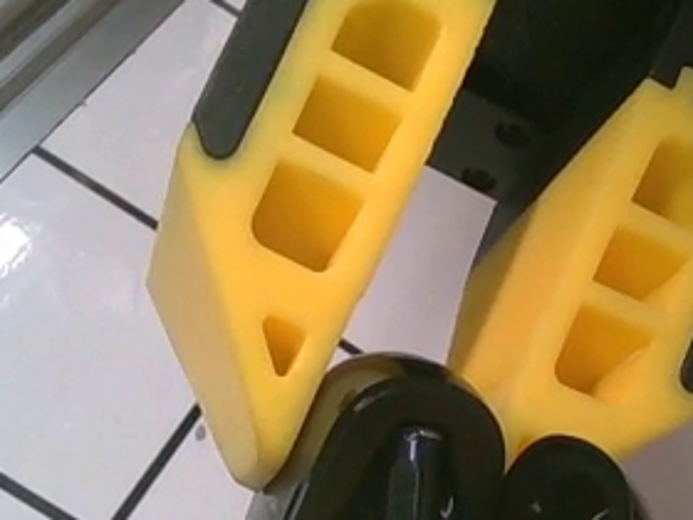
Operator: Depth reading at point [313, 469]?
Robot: Estimated at 10 cm.
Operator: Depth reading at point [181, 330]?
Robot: Estimated at 12 cm.
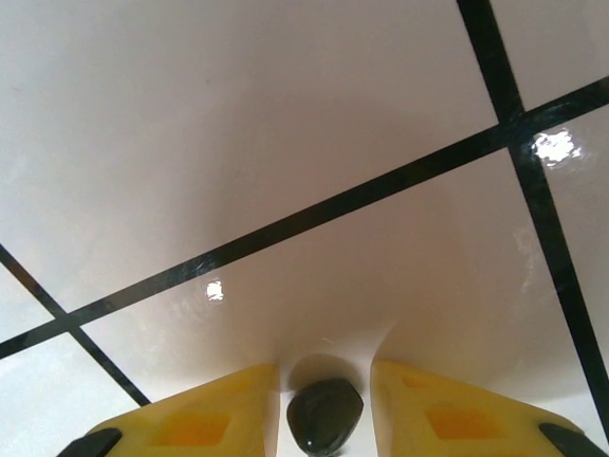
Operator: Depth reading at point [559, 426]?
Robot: Estimated at 6 cm.
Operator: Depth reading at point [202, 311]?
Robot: Estimated at 9 cm.
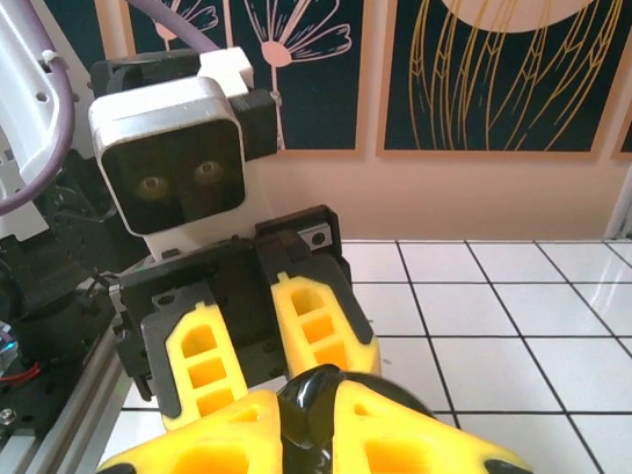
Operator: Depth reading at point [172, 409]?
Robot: Estimated at 13 cm.
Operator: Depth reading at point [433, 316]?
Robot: Estimated at 52 cm.
